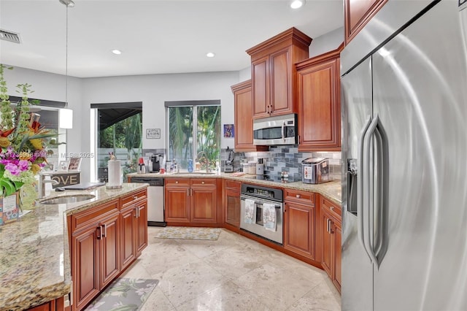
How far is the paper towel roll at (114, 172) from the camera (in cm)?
238.1
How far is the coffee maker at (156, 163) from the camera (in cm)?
439.5
